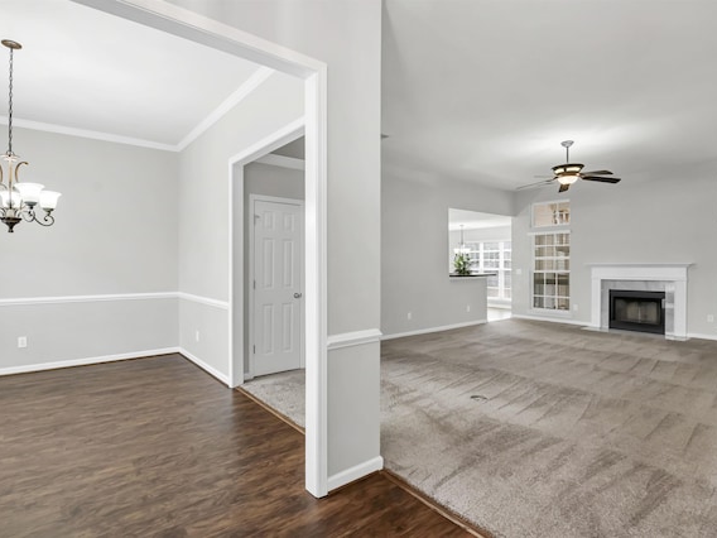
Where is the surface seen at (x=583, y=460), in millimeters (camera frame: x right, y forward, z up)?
(1533, 2523, -1302)

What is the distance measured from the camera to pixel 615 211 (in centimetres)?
758

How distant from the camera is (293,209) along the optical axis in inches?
186

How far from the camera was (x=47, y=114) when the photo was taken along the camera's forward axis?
170 inches

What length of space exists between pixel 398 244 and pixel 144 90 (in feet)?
14.4

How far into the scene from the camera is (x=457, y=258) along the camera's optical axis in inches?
344

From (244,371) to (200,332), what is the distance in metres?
1.01

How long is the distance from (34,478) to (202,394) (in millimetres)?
1542

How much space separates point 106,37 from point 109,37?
0.02 metres

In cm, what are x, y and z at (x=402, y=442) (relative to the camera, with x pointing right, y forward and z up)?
(32, 277, -130)

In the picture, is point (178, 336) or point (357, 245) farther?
point (178, 336)

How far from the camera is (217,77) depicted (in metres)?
3.47

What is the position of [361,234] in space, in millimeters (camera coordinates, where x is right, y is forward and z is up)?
(20, 2342, 219)

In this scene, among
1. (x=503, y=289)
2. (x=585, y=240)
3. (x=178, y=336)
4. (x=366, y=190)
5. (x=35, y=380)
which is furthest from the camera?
(x=503, y=289)

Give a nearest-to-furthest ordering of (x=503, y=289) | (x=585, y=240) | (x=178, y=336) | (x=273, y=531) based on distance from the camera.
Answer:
(x=273, y=531) → (x=178, y=336) → (x=585, y=240) → (x=503, y=289)

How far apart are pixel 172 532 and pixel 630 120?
596cm

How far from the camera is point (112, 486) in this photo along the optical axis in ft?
7.44

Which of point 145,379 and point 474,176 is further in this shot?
point 474,176

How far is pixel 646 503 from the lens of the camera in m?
2.08

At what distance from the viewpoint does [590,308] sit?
792 cm

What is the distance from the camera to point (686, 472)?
237cm

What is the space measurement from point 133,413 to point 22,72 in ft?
10.7

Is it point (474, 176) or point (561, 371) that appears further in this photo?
point (474, 176)
